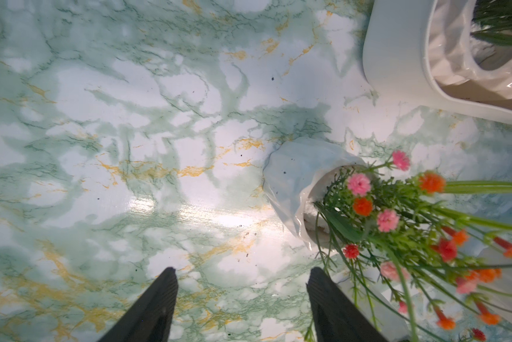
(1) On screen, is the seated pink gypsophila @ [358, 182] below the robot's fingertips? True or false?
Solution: false
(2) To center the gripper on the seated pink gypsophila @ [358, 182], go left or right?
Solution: right
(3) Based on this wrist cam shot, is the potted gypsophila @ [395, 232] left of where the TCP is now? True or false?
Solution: false
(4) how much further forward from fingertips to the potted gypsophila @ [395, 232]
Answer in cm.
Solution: 1.2 centimeters
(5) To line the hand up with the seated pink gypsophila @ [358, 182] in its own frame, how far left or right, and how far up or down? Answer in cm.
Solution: 5.5 centimeters to the right, then 4.1 centimeters up
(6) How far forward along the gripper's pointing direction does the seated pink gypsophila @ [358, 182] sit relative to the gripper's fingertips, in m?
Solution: 0.016 meters
